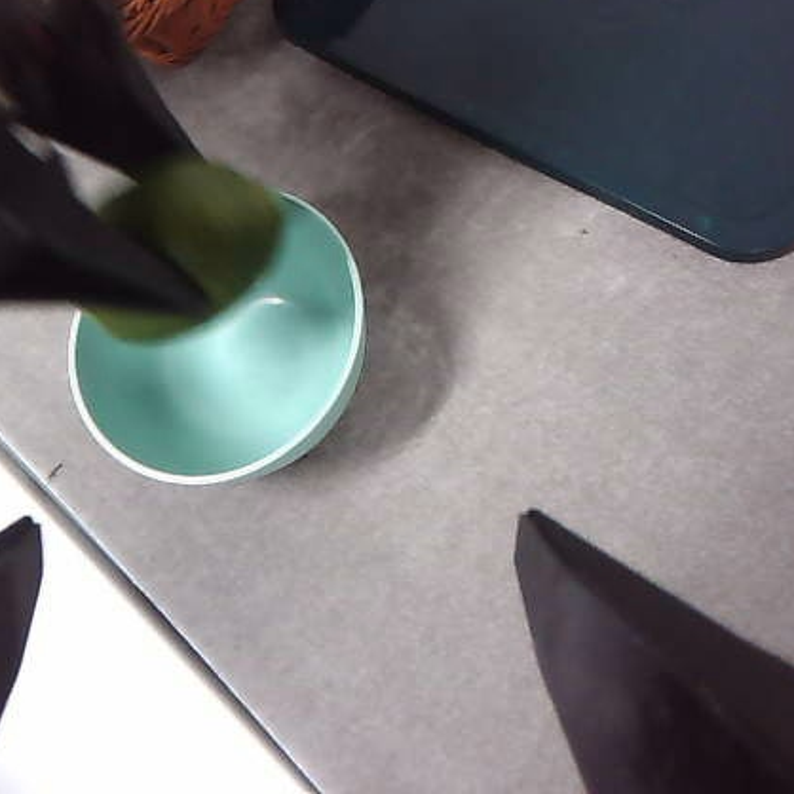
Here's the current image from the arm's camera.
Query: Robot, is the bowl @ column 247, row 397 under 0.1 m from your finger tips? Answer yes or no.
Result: No
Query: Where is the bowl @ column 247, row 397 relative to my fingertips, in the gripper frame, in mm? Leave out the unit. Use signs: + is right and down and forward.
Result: [-14, 85, 226]
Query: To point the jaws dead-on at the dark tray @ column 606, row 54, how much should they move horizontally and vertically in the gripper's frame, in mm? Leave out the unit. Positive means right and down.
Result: [139, -51]
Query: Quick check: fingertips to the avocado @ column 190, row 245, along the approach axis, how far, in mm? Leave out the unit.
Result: 140
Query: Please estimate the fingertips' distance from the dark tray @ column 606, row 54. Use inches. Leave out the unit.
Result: 12.4
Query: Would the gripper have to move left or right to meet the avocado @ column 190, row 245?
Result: left
